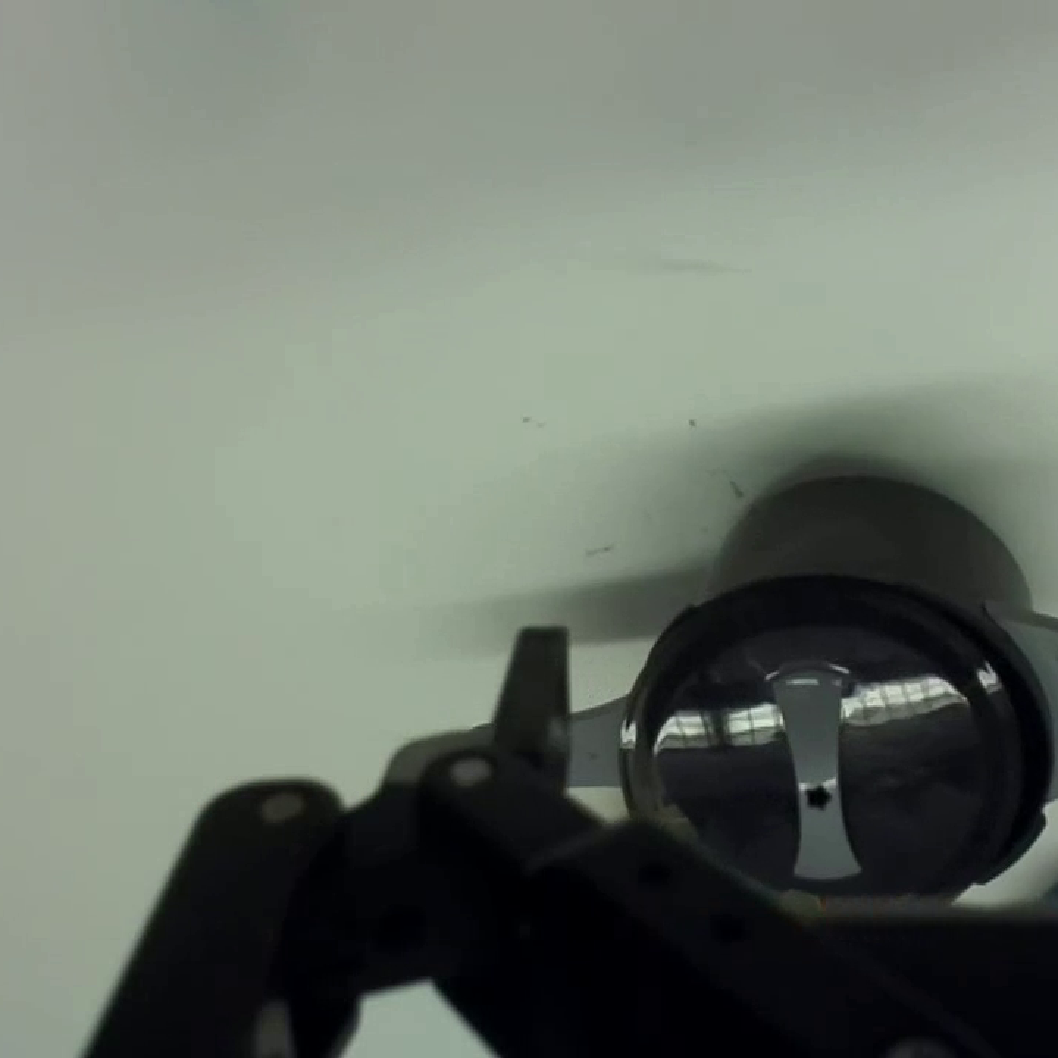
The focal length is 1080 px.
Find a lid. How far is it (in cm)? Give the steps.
Position in the image: (830, 710)
Endpoints: (628, 736), (1032, 736)
Size in the image = 1032 - 628 = 404 px
Physical size ≈ 11.1 cm
Depth = focal length × physical size / size in the image = 1080 × 11.1 / 404 = 29.7 cm
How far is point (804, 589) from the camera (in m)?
0.282
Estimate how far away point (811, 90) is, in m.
0.315
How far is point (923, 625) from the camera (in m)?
0.277
